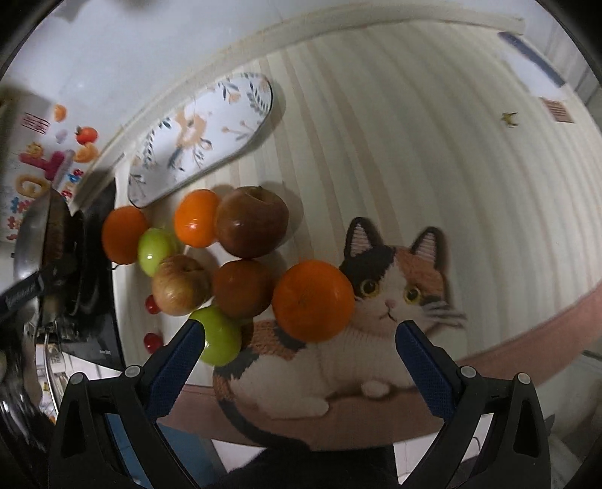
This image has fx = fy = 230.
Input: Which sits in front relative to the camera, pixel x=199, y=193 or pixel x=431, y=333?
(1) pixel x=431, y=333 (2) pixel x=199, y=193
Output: (1) pixel x=431, y=333
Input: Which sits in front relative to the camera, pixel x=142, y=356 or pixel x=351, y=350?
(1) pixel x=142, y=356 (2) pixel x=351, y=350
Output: (2) pixel x=351, y=350
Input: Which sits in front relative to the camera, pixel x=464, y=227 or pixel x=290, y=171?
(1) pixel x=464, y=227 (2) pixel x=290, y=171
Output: (1) pixel x=464, y=227
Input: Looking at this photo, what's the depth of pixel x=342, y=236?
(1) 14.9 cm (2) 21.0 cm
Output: (2) 21.0 cm
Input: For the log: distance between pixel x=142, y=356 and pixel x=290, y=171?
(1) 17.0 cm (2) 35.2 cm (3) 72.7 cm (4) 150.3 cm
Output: (2) 35.2 cm
